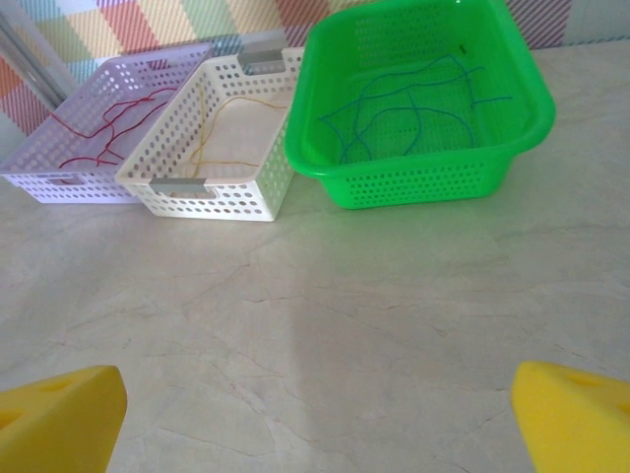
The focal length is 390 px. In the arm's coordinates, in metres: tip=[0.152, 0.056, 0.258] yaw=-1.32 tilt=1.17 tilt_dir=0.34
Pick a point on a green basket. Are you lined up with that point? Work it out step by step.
Green basket: pixel (423, 177)
Going straight down, the gripper lands: below the image
Error right in the image ≈ 0.073 m
Error up in the image ≈ 0.266 m
Image right, in the arm's axes = (cos(yaw), sin(yaw)) = (cos(-1.32), sin(-1.32)) = (0.248, -0.969)
Image up, in the arm's axes = (-sin(yaw), cos(yaw)) = (0.969, 0.248)
Move = error right · image right + error up · image up = 0.073 · (0.248, -0.969) + 0.266 · (0.969, 0.248) = (0.276, -0.005) m
New position = tip + move = (0.152, 0.056) + (0.276, -0.005) = (0.428, 0.051) m
Distance to move = √(0.276² + (-0.005)²) = 0.276 m
Lined up (within 0.02 m)? 0.276 ≥ 0.02, so no
